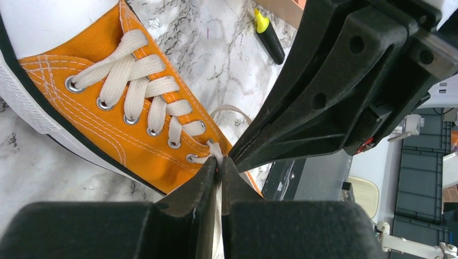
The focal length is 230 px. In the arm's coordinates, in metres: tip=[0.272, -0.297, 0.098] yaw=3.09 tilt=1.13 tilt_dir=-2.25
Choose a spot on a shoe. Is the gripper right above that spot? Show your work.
Shoe: pixel (94, 87)
Spot straight below the gripper: (190, 157)
Gap right in the picture ≈ -0.057 m
Gap up in the picture ≈ 0.044 m
Picture right, in the arm's axes = (cos(yaw), sin(yaw)) = (cos(3.09), sin(3.09)) = (-0.999, 0.052)
Picture up, in the arm's axes = (-sin(yaw), cos(yaw)) = (-0.052, -0.999)
Move = gap right × picture right + gap up × picture up = -0.057 × (-0.999, 0.052) + 0.044 × (-0.052, -0.999) = (0.055, -0.047) m
New position = tip + move = (0.272, -0.297) + (0.055, -0.047) = (0.327, -0.344) m
Length of the move = √(0.055² + (-0.047)²) = 0.072 m
Lined up (within 0.02 m)? 0.072 ≥ 0.02, so no
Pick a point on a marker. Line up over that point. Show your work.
Marker: pixel (268, 37)
Spot straight below the gripper: (190, 157)
Gap right in the picture ≈ 0.179 m
Gap up in the picture ≈ 0.142 m
Picture right, in the arm's axes = (cos(yaw), sin(yaw)) = (cos(3.09), sin(3.09)) = (-0.999, 0.052)
Picture up, in the arm's axes = (-sin(yaw), cos(yaw)) = (-0.052, -0.999)
Move = gap right × picture right + gap up × picture up = 0.179 × (-0.999, 0.052) + 0.142 × (-0.052, -0.999) = (-0.186, -0.133) m
New position = tip + move = (0.272, -0.297) + (-0.186, -0.133) = (0.086, -0.430) m
Length of the move = √((-0.186)² + (-0.133)²) = 0.229 m
Lined up already (within 0.02 m)? 0.229 ≥ 0.02, so no
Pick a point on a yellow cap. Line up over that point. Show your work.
Yellow cap: pixel (261, 20)
Spot straight below the gripper: (190, 157)
Gap right in the picture ≈ 0.158 m
Gap up in the picture ≈ 0.158 m
Picture right, in the arm's axes = (cos(yaw), sin(yaw)) = (cos(3.09), sin(3.09)) = (-0.999, 0.052)
Picture up, in the arm's axes = (-sin(yaw), cos(yaw)) = (-0.052, -0.999)
Move = gap right × picture right + gap up × picture up = 0.158 × (-0.999, 0.052) + 0.158 × (-0.052, -0.999) = (-0.166, -0.150) m
New position = tip + move = (0.272, -0.297) + (-0.166, -0.150) = (0.106, -0.447) m
Length of the move = √((-0.166)² + (-0.150)²) = 0.224 m
Lined up already (within 0.02 m)? 0.224 ≥ 0.02, so no
